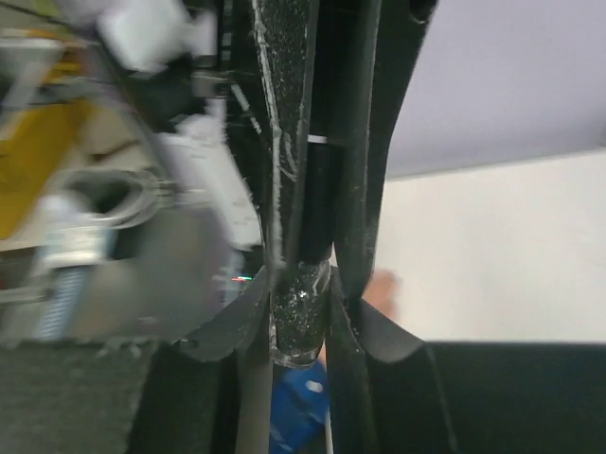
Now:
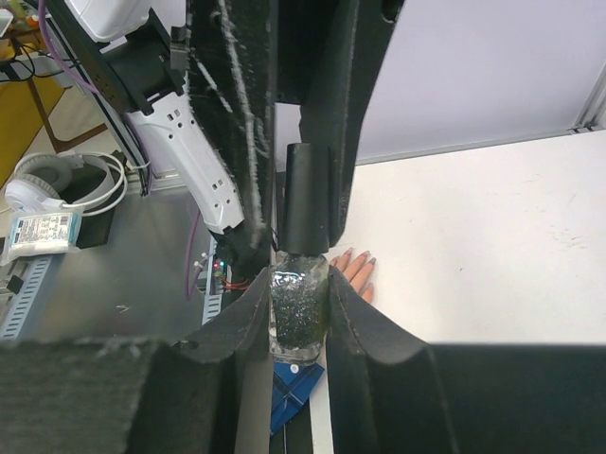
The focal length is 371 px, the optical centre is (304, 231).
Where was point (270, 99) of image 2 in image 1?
moved
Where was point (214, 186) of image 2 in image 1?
[236, 203]
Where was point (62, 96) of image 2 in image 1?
[104, 114]
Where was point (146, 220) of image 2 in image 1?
[173, 234]
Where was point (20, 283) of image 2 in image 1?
[54, 292]
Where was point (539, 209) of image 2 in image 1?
[571, 227]
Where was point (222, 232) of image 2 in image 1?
[243, 247]
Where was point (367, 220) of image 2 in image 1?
[390, 237]
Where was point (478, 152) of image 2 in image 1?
[506, 168]
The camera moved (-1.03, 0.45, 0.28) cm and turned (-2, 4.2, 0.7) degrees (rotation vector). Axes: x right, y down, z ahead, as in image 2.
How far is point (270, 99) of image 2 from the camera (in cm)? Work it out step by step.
In image 1: it moved, so can't triangulate
Depth by eye ≈ 11.6 cm
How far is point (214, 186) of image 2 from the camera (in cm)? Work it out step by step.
In image 1: (236, 203)
Lens distortion: small
Without the rotation = (236, 203) rotated by (2, -4.2, -0.7) degrees = (207, 190)
Disparity in x = 207 − 214 = -7 px, too small to triangulate
Depth by eye ≈ 50.3 cm
